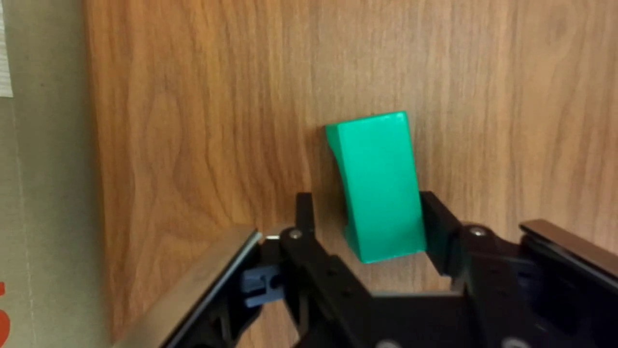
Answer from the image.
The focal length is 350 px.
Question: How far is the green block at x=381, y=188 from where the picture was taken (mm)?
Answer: 157mm

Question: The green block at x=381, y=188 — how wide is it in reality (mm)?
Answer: 33mm

